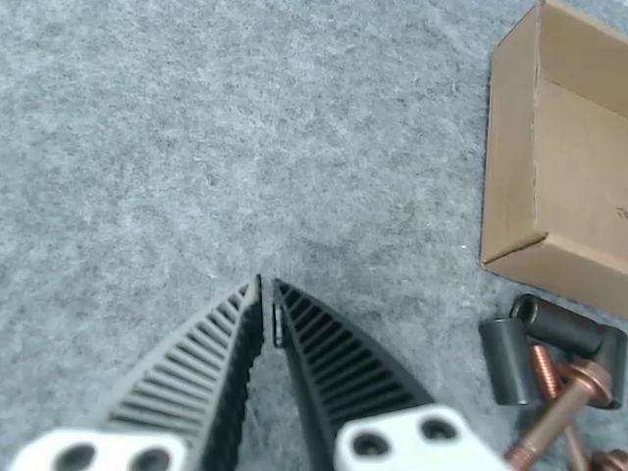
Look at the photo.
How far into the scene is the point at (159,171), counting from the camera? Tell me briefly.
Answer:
Maybe 18.7 cm.
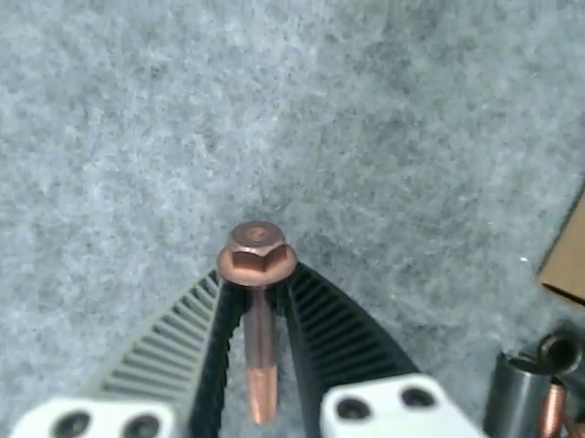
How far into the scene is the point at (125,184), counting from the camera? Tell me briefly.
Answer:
Maybe 12.9 cm.
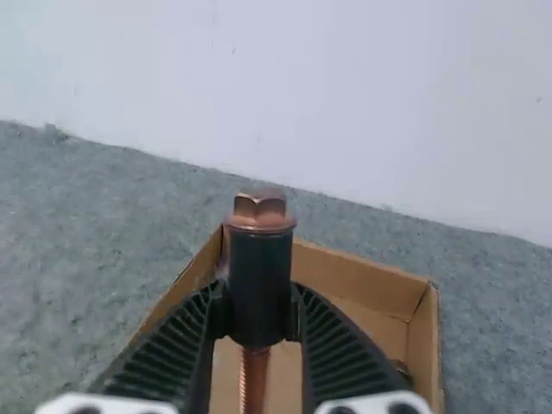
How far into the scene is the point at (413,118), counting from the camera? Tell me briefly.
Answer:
Maybe 36.0 cm.
